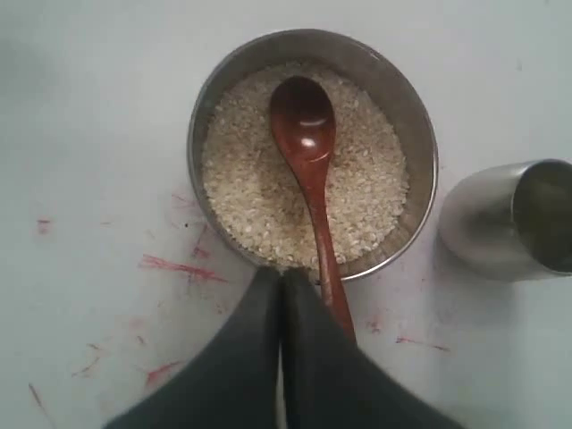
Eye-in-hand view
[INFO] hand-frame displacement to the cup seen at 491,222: 126 millimeters to the right, 37 millimeters down and 142 millimeters forward
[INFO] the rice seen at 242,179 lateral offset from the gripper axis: 21 millimeters to the left
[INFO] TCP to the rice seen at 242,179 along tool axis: 123 millimeters
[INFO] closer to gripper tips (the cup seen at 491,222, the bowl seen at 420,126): the bowl
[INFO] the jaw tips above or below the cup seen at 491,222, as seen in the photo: below
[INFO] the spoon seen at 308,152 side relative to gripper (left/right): right
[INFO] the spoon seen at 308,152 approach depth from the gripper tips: 122 millimeters
